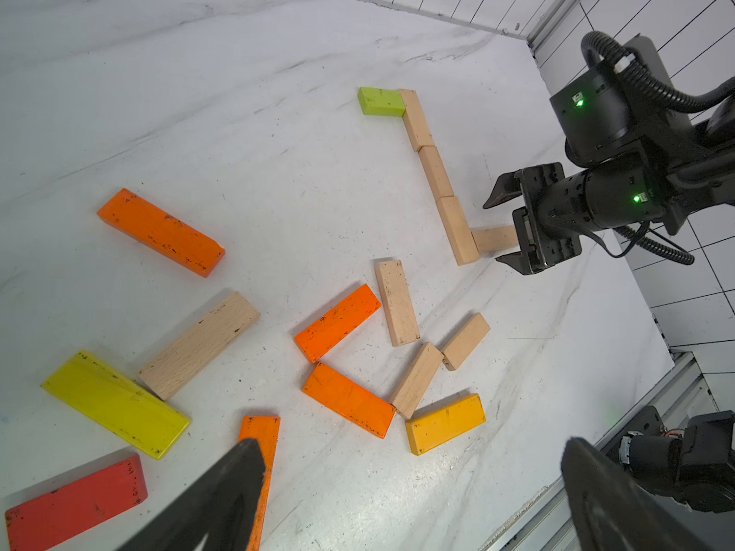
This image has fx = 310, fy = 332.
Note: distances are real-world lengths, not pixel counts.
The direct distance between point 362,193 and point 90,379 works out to 29 centimeters.
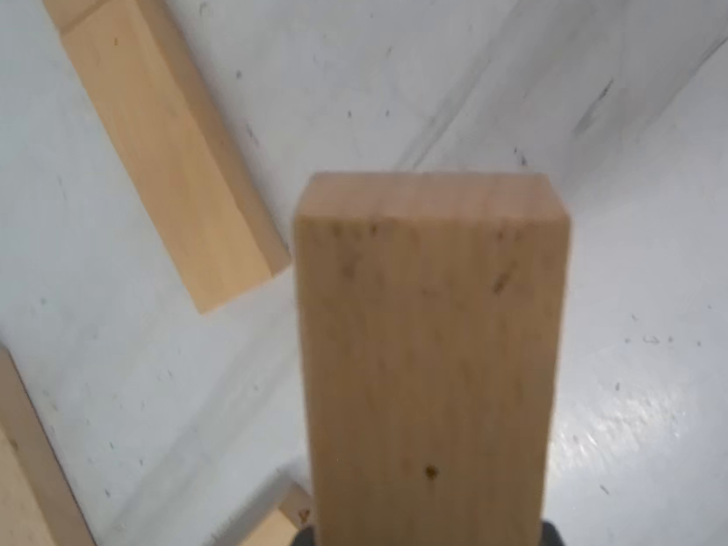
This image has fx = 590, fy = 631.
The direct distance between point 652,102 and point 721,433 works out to 9 centimeters.
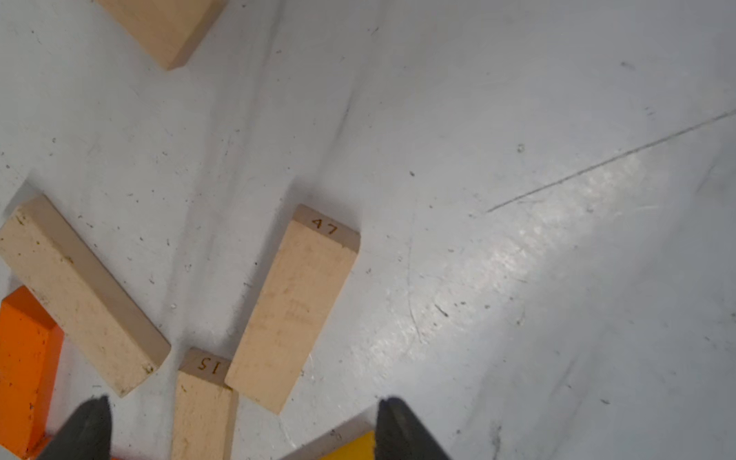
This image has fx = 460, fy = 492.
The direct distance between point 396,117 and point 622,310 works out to 9 centimeters.
